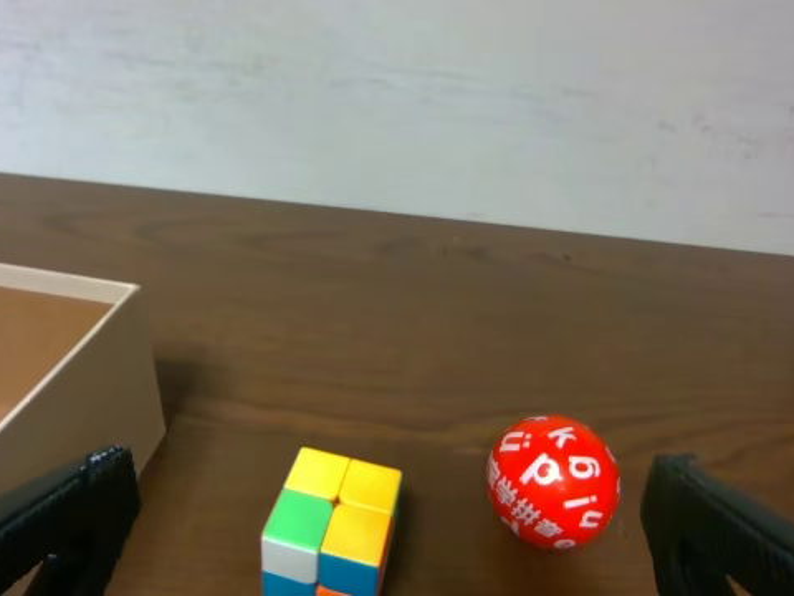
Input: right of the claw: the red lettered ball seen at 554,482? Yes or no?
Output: Yes.
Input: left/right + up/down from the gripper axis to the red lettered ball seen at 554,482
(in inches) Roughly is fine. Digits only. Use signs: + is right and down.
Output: [3, 4]
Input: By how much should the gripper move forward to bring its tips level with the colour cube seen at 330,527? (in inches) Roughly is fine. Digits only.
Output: 3
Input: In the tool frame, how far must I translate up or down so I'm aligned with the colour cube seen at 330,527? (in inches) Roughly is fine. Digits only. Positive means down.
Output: 4
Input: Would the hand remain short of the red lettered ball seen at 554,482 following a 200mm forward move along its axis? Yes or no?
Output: No.
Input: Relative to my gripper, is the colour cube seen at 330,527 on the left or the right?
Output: left
